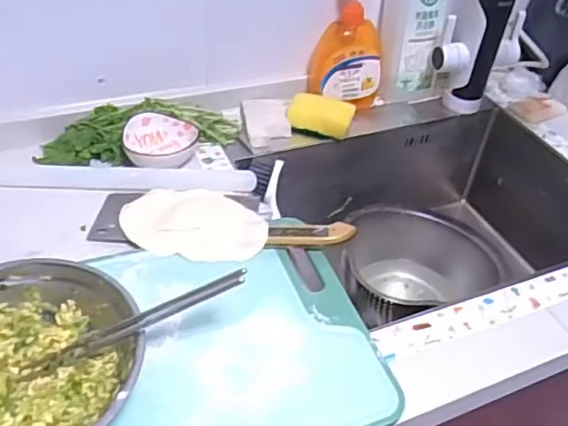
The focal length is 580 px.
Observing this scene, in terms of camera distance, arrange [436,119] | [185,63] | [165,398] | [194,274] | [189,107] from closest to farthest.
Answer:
[165,398] < [194,274] < [189,107] < [436,119] < [185,63]

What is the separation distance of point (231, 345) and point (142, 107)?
37.0cm

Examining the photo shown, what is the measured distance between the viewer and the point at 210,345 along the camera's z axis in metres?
0.54

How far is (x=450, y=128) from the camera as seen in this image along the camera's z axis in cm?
88.2

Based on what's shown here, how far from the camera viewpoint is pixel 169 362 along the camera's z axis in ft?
1.72

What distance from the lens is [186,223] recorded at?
2.079ft

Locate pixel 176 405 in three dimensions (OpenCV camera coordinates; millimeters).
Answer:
(-91, 163, 495)

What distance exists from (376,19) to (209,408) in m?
0.61

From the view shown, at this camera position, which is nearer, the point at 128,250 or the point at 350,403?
the point at 350,403

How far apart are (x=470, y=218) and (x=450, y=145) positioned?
143 mm

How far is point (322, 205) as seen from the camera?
0.88 metres

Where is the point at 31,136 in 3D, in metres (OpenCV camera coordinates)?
(-0.322, -0.098, 0.746)

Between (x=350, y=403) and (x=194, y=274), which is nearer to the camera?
(x=350, y=403)

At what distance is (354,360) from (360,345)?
0.058ft

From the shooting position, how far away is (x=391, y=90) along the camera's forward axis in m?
0.87

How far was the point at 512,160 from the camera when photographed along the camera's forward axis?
0.88 m

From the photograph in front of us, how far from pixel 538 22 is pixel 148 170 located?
67.5 cm

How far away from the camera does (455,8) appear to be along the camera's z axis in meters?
0.81

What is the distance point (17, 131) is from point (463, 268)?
0.62 metres

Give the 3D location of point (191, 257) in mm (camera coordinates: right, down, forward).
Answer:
(-98, 47, 618)

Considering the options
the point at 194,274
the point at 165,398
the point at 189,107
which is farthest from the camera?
the point at 189,107

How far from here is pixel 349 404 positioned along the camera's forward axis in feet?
1.64

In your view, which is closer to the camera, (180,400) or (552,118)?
(180,400)
